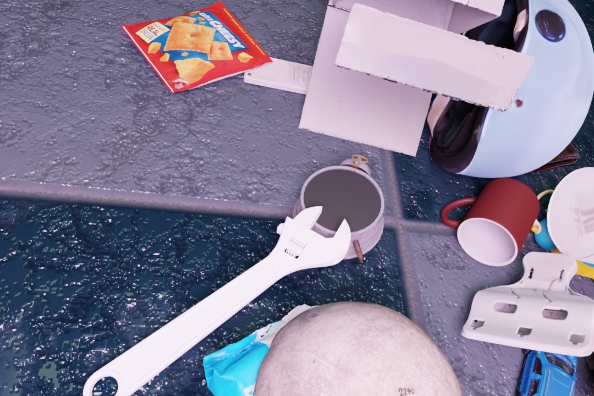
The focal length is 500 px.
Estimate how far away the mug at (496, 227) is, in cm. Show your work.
Opposite edges: (461, 247), (535, 193)
True span ≈ 11.2 cm
Span in the image = √((535 − 461)² + (247 − 193)²) = 92 px
Distance from the camera = focal length × true span / span in the image = 500 × 11.2 / 92 = 60.9 cm
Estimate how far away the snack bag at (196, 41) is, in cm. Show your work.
Opposite edges: (122, 26), (271, 60)
True span ≈ 19.8 cm
Span in the image = √((271 − 122)² + (60 − 26)²) = 153 px
Distance from the camera = focal length × true span / span in the image = 500 × 19.8 / 153 = 64.7 cm
